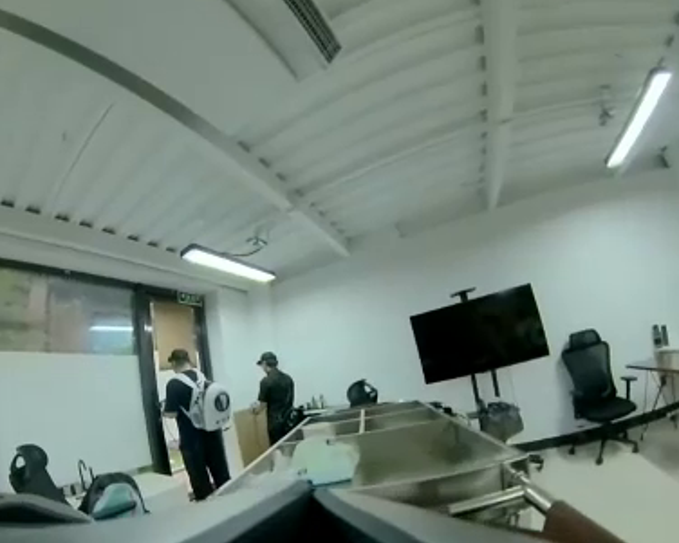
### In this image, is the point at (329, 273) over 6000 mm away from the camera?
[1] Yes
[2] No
2

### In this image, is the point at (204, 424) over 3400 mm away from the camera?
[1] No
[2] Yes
1

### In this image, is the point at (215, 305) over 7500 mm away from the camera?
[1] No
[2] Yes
1

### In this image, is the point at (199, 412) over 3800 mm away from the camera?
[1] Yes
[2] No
2

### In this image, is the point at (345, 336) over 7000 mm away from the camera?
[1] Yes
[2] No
2

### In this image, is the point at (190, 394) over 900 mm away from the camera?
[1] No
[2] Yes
2

